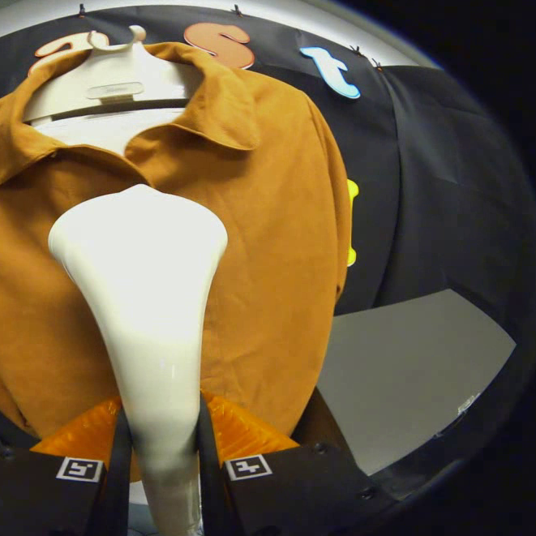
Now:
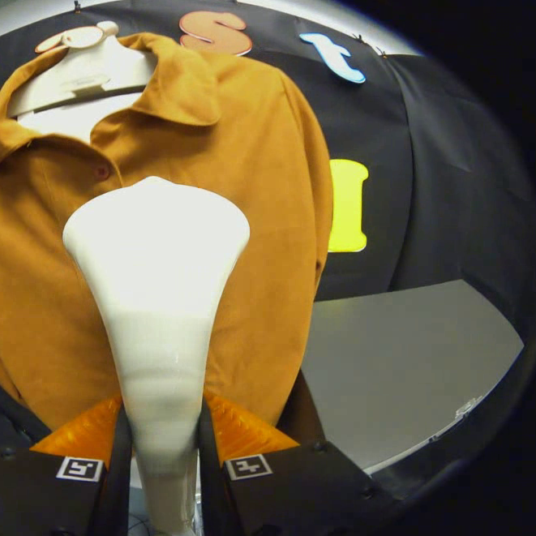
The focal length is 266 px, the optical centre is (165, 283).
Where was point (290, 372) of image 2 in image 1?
[307, 388]
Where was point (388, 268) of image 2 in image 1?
[374, 282]
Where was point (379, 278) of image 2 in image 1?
[366, 292]
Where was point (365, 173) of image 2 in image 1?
[356, 190]
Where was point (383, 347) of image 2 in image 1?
[387, 358]
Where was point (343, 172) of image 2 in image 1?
hidden
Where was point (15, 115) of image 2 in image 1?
[29, 121]
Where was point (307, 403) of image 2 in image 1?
[325, 417]
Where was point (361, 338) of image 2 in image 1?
[365, 351]
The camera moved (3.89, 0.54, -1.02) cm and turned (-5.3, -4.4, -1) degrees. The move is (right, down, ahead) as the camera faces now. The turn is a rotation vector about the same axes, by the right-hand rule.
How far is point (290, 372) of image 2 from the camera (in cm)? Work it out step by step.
Match in image 1: (307, 388)
Lens distortion: too large to triangulate
Estimated depth ~ 24.3 cm
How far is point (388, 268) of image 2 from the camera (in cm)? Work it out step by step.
Match in image 1: (374, 282)
Lens distortion: too large to triangulate
Estimated depth ~ 73.4 cm
